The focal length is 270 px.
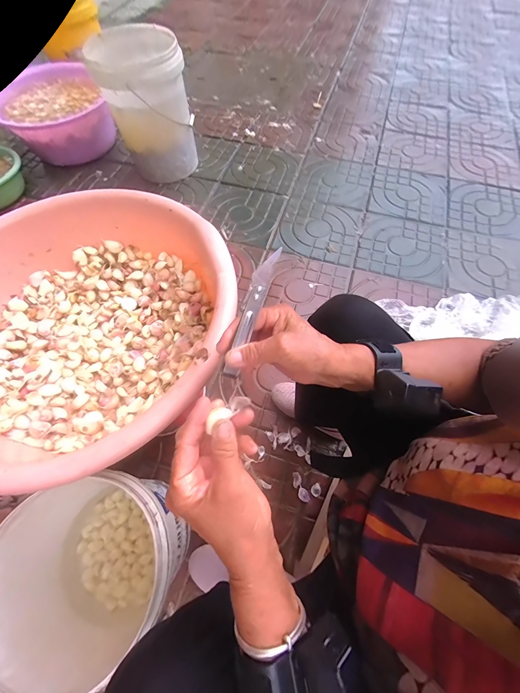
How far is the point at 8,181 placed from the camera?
1.042 metres

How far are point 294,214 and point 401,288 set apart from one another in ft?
1.635

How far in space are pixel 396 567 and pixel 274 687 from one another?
120 mm

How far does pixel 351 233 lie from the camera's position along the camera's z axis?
1.023 meters

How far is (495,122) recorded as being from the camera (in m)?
1.391

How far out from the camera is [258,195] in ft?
3.701

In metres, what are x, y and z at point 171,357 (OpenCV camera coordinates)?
(-0.153, 0.019, 0.462)

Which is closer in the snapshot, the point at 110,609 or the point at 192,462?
the point at 192,462

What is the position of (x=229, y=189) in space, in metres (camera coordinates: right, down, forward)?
(-0.126, -0.653, 1.120)

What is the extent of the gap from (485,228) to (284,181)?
32.05 inches

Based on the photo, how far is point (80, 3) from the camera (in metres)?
1.165

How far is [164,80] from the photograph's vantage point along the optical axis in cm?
85.2

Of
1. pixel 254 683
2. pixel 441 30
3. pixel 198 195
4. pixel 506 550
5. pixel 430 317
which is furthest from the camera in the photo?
pixel 441 30

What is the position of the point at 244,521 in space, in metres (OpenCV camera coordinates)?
(-0.011, 0.127, 0.196)

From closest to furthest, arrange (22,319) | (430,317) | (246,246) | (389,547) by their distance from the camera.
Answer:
(389,547), (22,319), (430,317), (246,246)

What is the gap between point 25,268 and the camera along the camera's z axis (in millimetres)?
494

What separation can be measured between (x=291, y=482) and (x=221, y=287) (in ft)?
1.663

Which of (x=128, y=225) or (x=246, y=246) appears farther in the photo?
(x=246, y=246)

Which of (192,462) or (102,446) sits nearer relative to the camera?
(192,462)

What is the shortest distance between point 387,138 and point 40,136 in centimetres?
147.9

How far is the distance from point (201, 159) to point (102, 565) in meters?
1.451

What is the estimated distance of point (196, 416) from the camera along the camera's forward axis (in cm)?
22.5

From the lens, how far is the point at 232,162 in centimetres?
119.0
